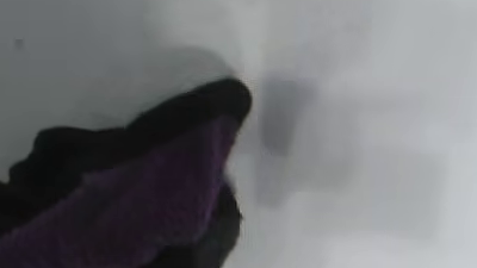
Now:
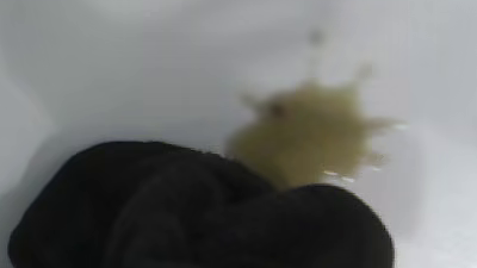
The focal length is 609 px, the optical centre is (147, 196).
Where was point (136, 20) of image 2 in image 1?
out of view
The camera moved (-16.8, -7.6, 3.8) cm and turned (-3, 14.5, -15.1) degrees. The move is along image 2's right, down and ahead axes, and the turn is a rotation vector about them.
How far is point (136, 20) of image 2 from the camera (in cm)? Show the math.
In image 1: out of view, so can't triangulate
Estimated depth: about 13.7 cm
